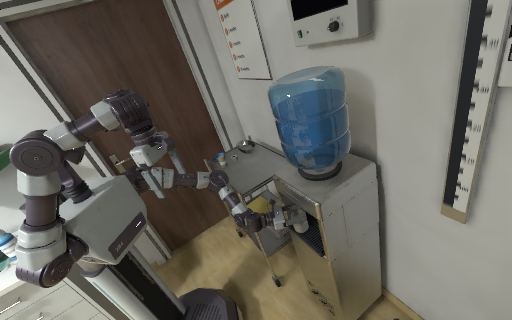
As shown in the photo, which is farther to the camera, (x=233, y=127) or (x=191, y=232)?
(x=191, y=232)

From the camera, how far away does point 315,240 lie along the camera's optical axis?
3.431ft

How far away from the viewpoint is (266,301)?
61.21 inches

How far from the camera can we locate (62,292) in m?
1.20

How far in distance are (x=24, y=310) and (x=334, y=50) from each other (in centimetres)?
187.4

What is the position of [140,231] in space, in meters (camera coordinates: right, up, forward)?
(-0.476, -0.294, 0.943)

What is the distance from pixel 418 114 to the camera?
70.6cm

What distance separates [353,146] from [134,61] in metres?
1.54

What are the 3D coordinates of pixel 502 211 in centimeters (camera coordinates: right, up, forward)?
(68.8, -14.4, 63.9)

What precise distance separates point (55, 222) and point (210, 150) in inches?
57.88

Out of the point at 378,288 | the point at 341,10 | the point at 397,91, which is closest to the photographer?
the point at 341,10

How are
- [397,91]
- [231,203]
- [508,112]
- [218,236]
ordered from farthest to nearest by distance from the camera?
[218,236] → [231,203] → [397,91] → [508,112]

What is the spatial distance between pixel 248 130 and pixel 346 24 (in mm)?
1358

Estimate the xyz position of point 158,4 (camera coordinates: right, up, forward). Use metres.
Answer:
(-0.666, 1.063, 1.565)

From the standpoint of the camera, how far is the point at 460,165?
0.65 meters

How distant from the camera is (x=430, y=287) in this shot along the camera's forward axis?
1.03 m

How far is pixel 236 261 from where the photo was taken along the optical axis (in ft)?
6.23

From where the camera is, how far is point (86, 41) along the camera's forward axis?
144.2cm

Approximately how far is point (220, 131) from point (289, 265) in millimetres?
1218

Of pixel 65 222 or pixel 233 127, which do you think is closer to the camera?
pixel 65 222

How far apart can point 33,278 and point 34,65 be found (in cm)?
132.4

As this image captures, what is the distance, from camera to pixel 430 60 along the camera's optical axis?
2.005ft

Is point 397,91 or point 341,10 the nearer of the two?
point 341,10
